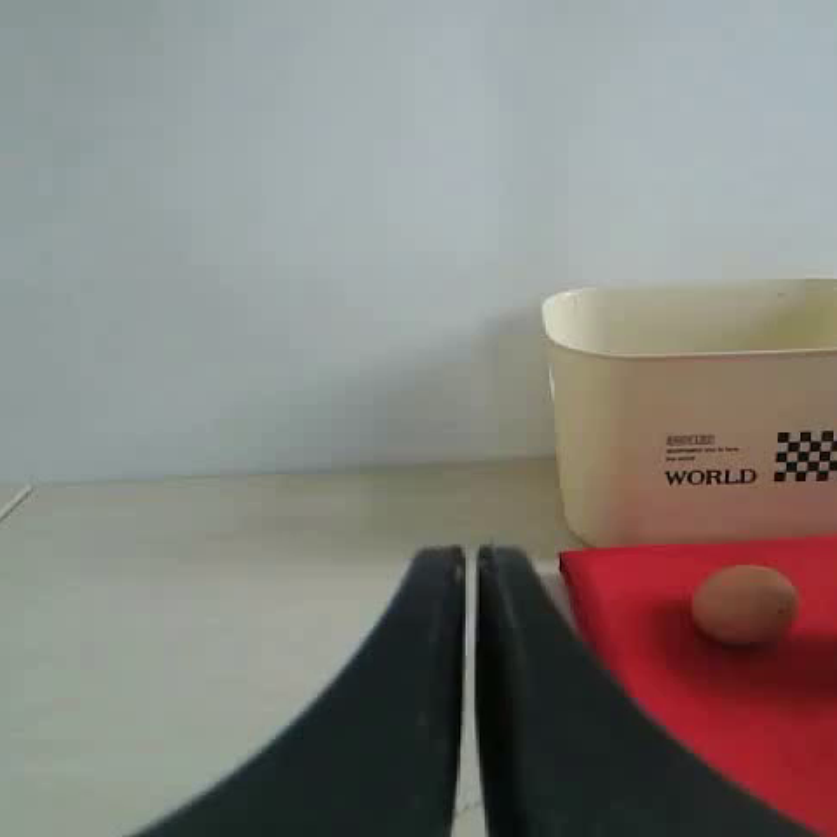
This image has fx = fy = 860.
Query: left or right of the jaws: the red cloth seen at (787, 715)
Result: right
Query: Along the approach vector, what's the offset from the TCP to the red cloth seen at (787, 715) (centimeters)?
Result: 22.2
